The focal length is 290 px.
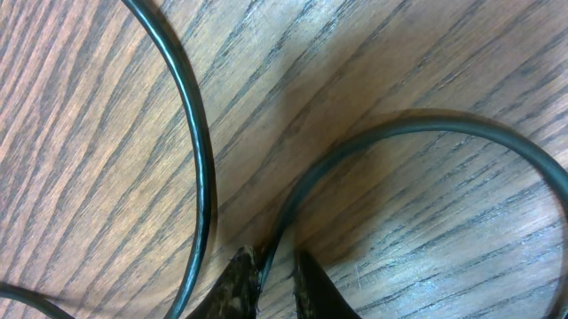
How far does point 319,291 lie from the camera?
64mm

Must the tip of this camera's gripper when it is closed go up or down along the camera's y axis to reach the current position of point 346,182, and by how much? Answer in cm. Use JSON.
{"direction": "up", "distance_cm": 2.8}

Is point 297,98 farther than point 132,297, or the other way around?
point 132,297

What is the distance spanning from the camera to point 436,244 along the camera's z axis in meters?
0.08

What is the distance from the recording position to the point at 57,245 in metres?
0.12

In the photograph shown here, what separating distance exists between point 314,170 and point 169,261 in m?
0.07

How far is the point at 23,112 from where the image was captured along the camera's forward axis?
0.11 metres

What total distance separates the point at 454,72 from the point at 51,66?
124 millimetres

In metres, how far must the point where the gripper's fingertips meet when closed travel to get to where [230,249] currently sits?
0.02

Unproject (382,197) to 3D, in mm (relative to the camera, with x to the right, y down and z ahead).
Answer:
(30, 11, 84)

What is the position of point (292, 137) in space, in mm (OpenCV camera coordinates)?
(3, -6, 85)

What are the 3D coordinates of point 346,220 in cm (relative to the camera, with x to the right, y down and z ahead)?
(2.0, 1.9, 8.9)

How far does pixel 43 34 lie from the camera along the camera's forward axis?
9.4cm

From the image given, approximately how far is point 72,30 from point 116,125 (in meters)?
0.03

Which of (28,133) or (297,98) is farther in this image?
(28,133)

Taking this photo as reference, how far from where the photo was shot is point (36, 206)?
11.9 cm

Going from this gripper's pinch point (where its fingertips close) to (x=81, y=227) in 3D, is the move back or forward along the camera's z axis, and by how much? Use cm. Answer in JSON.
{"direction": "forward", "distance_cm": 2.2}

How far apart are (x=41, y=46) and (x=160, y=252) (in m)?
0.08

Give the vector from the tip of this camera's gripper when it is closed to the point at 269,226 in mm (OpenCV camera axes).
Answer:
(-4, -12, 1)

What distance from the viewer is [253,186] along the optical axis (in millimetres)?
93

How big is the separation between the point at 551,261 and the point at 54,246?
180 millimetres

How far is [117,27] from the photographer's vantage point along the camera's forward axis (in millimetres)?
87

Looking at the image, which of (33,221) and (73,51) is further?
(33,221)

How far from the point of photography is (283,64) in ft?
0.26

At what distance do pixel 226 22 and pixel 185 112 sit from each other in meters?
0.03
